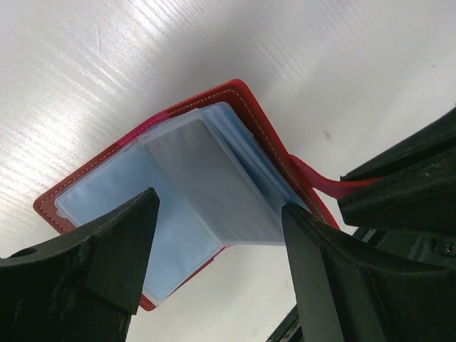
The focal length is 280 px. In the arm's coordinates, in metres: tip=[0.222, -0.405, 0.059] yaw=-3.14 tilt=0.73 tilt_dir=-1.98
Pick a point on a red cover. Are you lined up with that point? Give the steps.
Red cover: pixel (233, 92)
Going straight down, the gripper lands at: (210, 202)
Gap right in the picture ~ 0.000 m
Gap up in the picture ~ 0.059 m
Picture right, in the arm's axes = (cos(yaw), sin(yaw)) = (cos(-3.14), sin(-3.14)) = (-1.000, -0.002)
Picture up, in the arm's axes = (-sin(yaw), cos(yaw)) = (0.002, -1.000)
Move = gap right * picture right + gap up * picture up = 0.000 * (-1.000, -0.002) + 0.059 * (0.002, -1.000) = (0.000, -0.059) m
New position = tip + move = (0.222, -0.405) + (0.000, -0.059) = (0.222, -0.464) m
Distance to move = sqrt(0.000**2 + (-0.059)**2) = 0.059 m
Lined up (within 0.02 m)? 0.059 >= 0.02, so no
